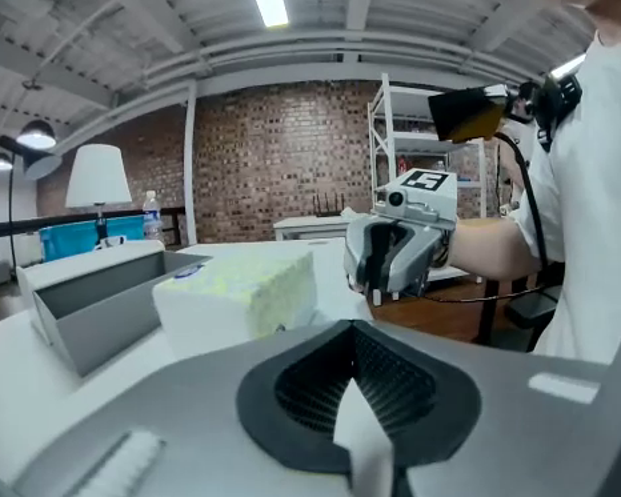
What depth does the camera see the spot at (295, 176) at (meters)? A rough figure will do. 2.1
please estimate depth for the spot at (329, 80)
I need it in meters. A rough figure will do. 1.8
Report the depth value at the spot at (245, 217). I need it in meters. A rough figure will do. 2.2
